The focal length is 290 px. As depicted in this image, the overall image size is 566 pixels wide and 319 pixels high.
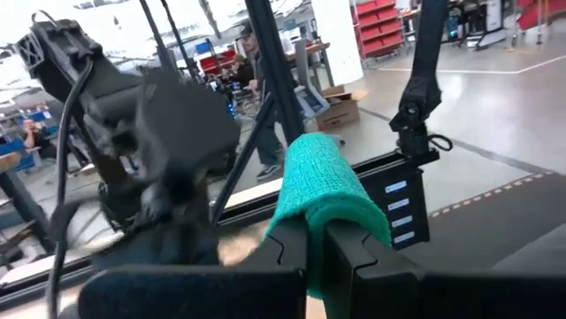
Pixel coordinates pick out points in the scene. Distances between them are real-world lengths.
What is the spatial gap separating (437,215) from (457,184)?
0.378 metres

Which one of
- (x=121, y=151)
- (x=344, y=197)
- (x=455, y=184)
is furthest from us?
(x=455, y=184)

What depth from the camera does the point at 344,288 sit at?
69mm

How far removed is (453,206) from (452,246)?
349mm

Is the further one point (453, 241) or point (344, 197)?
point (453, 241)

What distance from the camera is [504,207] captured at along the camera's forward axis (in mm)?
1473

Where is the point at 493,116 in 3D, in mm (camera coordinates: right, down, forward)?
(1888, -409, 2570)

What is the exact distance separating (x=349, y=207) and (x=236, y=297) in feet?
0.181

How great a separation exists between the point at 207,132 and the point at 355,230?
14.9 centimetres

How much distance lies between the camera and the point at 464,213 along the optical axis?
1527mm

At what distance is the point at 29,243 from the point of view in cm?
153.5

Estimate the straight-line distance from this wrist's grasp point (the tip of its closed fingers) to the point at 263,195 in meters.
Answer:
0.549

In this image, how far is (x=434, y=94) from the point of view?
1.842ft

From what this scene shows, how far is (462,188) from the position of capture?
176.4 centimetres

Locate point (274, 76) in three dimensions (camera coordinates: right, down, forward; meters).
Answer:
(-0.018, -0.149, 0.501)

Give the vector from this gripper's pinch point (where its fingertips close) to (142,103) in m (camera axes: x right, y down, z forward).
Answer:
(-0.106, -0.059, 0.084)

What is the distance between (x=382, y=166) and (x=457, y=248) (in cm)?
100.4

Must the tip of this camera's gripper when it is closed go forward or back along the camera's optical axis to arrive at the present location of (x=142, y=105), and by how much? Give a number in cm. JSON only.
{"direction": "forward", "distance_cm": 8.3}

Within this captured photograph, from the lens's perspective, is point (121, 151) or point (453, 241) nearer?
point (121, 151)

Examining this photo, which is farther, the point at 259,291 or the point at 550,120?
the point at 550,120

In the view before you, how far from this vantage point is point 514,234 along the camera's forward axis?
1.298 m

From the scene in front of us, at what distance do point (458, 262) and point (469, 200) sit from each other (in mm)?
510

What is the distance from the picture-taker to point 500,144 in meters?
2.093

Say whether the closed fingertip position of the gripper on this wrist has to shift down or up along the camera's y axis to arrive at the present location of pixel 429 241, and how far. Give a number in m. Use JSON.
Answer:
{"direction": "down", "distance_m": 0.163}

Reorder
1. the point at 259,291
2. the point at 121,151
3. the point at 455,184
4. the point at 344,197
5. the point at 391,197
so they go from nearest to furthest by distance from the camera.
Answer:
the point at 259,291
the point at 344,197
the point at 121,151
the point at 391,197
the point at 455,184

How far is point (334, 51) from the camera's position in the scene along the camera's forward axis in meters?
4.787

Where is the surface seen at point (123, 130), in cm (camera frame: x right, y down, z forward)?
(-14.1, -2.7, 24.8)
